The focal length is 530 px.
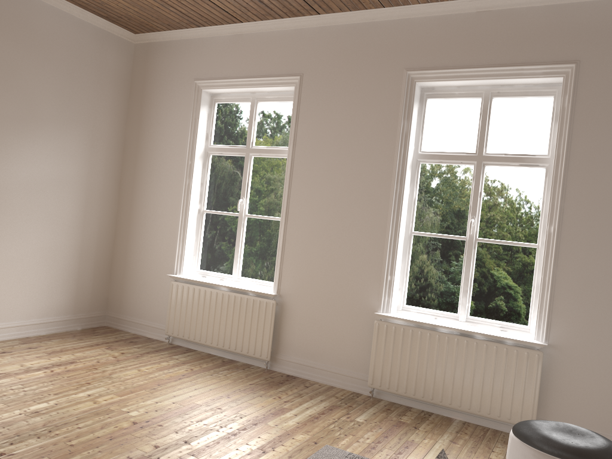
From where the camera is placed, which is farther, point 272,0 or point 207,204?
point 207,204

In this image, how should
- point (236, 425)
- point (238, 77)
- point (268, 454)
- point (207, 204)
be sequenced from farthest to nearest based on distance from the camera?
point (207, 204)
point (238, 77)
point (236, 425)
point (268, 454)

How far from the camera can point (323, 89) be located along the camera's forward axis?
455 cm

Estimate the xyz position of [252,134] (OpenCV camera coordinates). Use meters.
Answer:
(-0.52, -0.92, 5.10)

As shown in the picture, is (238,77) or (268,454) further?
(238,77)

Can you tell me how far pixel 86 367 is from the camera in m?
4.15

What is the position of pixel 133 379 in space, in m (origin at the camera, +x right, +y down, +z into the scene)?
(-1.30, 1.13, 3.98)

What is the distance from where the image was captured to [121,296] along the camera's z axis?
5.59m

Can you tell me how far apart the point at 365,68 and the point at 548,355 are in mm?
2599

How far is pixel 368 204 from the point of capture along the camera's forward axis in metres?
4.31

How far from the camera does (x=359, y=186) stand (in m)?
4.35

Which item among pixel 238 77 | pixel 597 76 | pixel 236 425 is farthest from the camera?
pixel 238 77

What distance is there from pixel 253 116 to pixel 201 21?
998mm

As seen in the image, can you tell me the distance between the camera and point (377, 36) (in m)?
4.34

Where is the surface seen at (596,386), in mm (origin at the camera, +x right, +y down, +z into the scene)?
(1914, 1035, 3495)

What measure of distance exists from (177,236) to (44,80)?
72.8 inches

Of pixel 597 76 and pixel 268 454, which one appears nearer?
pixel 268 454

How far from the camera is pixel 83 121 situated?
519 cm

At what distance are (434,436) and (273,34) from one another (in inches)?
142

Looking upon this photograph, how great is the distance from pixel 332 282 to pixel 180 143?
215 cm

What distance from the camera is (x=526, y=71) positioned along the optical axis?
380 centimetres

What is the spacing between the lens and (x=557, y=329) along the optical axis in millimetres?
3617

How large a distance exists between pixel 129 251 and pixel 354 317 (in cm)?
261
